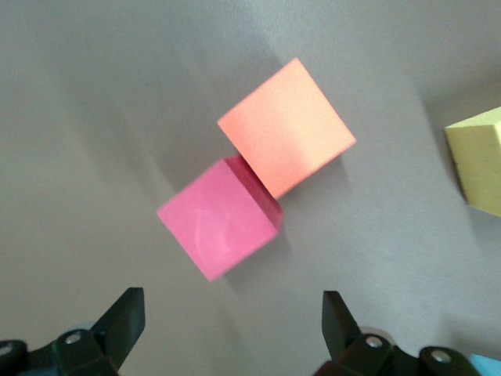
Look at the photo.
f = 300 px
**Question:** In image coordinates, is the yellow block seen at [473, 139] located right or left of the orange block seen at [286, 128]? Return JSON.
**Answer:** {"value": "right"}

**Question:** In the camera view, which way is the pink block seen at [225, 215] from the yellow block seen at [473, 139]: left or right? Return JSON.
**Answer:** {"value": "left"}

**Question:** Is the orange block seen at [286, 128] more than 1.3 inches wide? Return JSON.
**Answer:** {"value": true}

**Question:** Moving the yellow block seen at [473, 139] toward the pink block seen at [225, 215]: up or down, as seen in the picture? Return JSON.
**Answer:** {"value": "down"}

**Question:** Compared to the pink block seen at [225, 215], is the orange block seen at [286, 128] down or up on screen? Return JSON.
**Answer:** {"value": "up"}

